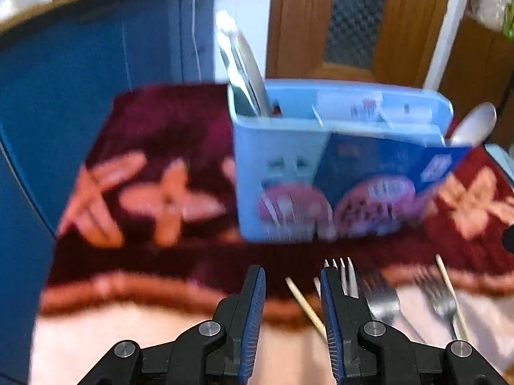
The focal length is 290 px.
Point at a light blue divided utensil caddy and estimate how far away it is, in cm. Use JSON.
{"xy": [351, 158], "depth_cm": 17.0}
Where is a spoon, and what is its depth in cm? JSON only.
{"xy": [479, 122], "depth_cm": 21.1}
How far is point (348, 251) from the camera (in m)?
0.232
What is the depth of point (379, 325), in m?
0.079
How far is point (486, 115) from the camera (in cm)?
20.5
